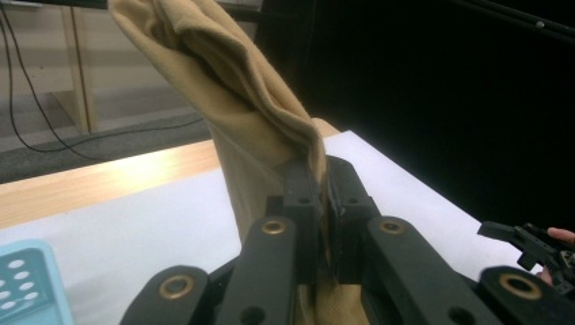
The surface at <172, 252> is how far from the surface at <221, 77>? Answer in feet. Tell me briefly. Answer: That's roughly 1ft.
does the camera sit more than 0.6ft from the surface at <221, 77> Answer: nope
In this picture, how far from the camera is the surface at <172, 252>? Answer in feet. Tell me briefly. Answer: It's 1ft away.
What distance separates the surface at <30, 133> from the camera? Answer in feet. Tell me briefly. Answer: Estimated at 4ft.
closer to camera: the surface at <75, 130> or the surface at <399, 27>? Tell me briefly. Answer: The surface at <399, 27> is closer to the camera.
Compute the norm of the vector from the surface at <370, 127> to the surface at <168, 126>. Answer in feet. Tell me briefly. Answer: The distance is about 4ft.
